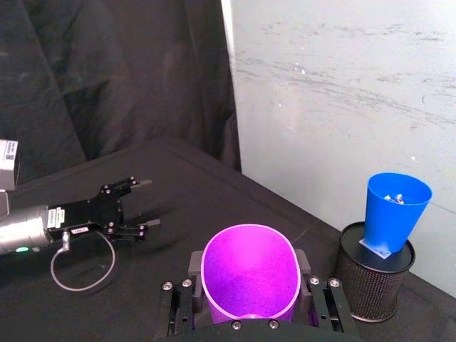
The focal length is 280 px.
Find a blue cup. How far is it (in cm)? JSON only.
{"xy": [396, 207], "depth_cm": 28.8}
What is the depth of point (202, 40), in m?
0.851
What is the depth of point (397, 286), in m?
0.325
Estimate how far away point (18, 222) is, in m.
0.362
